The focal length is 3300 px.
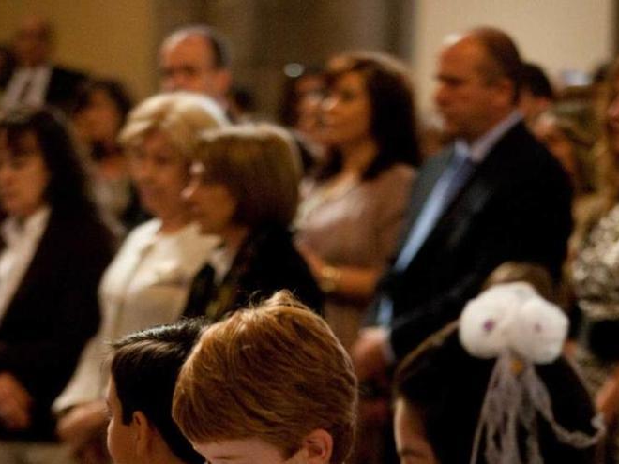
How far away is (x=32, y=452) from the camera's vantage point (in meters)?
9.56

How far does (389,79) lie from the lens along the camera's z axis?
31.8 feet

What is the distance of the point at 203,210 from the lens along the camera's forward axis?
8062 mm

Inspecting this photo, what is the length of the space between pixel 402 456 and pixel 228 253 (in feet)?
6.94

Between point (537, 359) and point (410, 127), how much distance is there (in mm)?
3603

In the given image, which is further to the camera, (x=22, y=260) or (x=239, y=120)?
(x=239, y=120)

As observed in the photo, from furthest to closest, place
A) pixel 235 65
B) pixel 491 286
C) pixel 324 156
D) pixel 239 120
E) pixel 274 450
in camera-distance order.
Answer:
pixel 235 65, pixel 239 120, pixel 324 156, pixel 491 286, pixel 274 450

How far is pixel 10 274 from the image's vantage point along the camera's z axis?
9935 mm

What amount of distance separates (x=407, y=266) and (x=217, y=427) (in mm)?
4260

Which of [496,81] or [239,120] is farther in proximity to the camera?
[239,120]

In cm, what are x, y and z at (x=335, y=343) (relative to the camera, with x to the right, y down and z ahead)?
(4, 15, 457)

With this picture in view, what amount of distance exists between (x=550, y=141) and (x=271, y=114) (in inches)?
229

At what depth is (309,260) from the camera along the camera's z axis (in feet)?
30.7

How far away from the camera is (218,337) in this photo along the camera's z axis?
4.57 m

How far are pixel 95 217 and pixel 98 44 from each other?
477 inches

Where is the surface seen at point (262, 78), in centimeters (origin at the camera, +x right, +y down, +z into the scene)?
(-23, -75, 1601)

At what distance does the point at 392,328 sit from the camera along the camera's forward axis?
8.49m

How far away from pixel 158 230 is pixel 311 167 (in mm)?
3264

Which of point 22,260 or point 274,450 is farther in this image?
point 22,260

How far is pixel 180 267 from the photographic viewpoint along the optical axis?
866 cm

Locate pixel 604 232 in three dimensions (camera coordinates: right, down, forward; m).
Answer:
(0.75, 0.00, 8.43)

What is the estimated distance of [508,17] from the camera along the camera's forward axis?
46.2 ft

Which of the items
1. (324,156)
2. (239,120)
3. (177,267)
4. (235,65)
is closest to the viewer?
(177,267)
